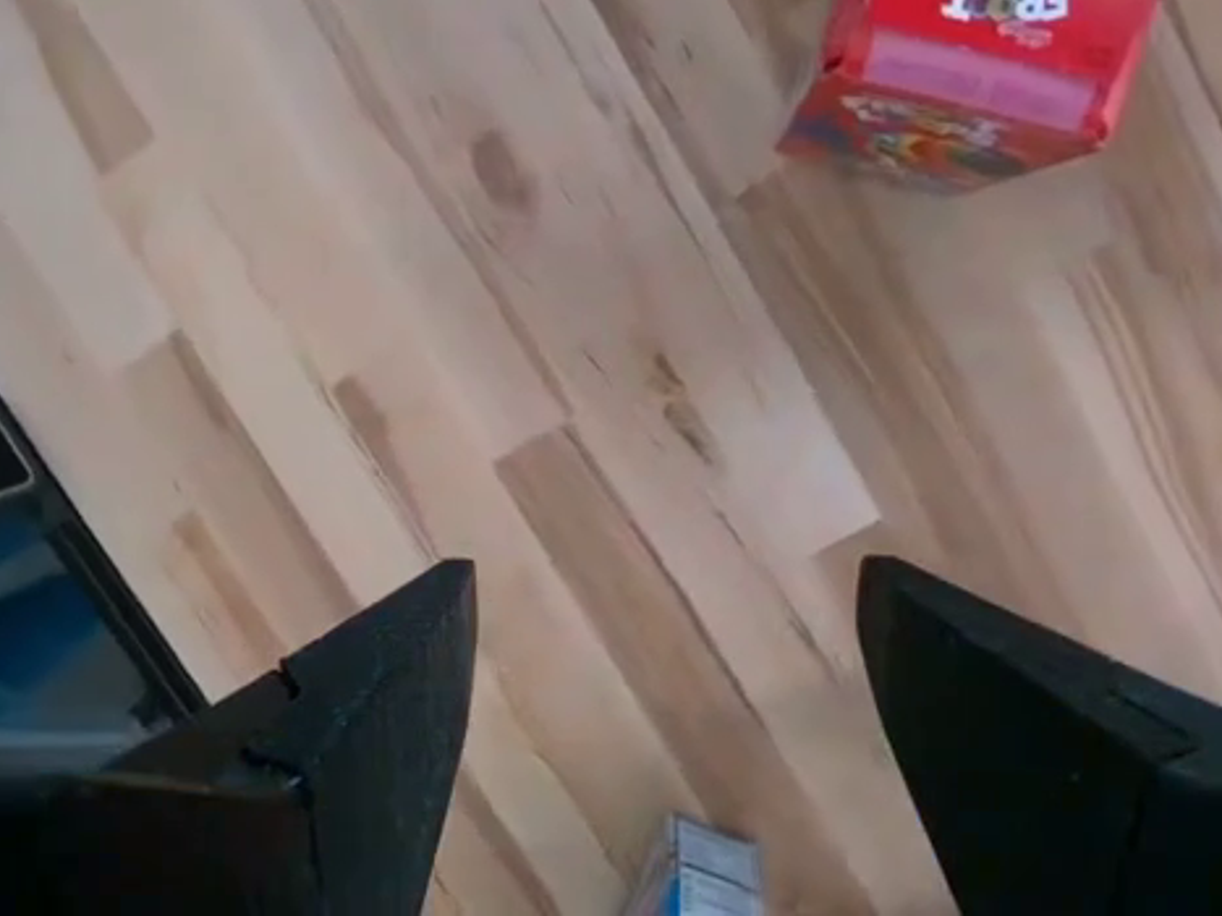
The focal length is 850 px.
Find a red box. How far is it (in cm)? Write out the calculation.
Location: (972, 66)
Opposite edges: (809, 83), (1129, 83)
Size in the image = 1129 - 809 = 320 px
True size ≈ 7.5 cm
Depth = focal length · true size / size in the image = 850 · 7.5 / 320 = 19.9 cm
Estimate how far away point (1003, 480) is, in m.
0.35
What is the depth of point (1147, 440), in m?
0.34
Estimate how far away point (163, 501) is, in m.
0.39
